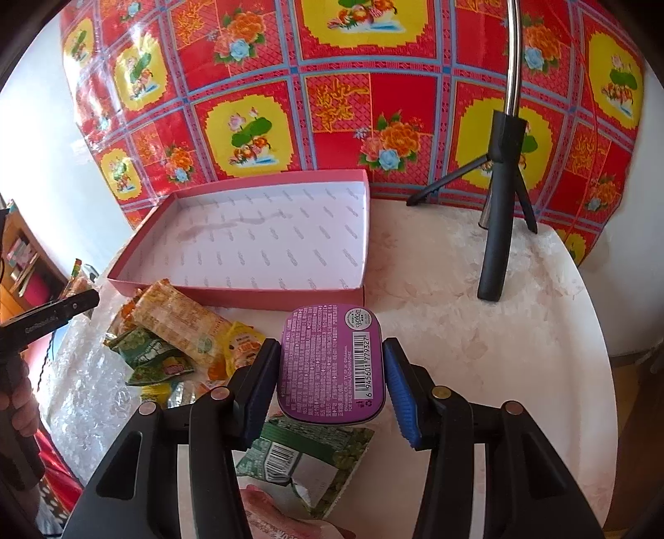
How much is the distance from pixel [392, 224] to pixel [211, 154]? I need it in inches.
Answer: 9.7 inches
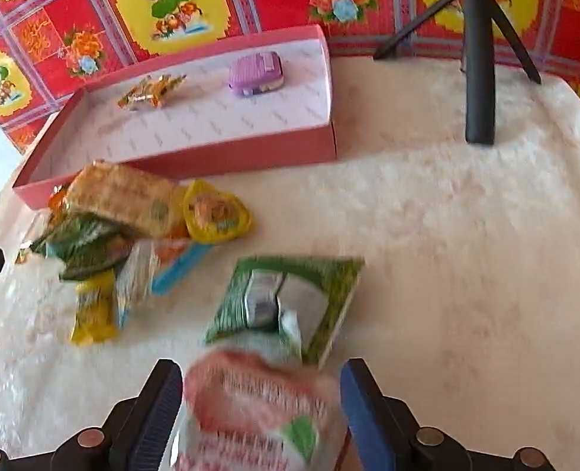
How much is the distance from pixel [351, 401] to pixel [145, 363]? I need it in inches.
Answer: 4.9 inches
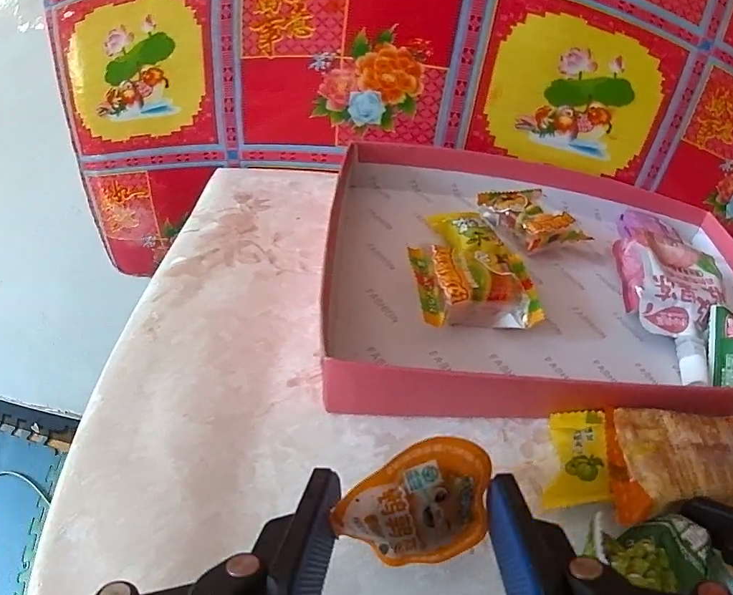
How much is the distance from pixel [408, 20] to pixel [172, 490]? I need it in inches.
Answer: 10.2 inches
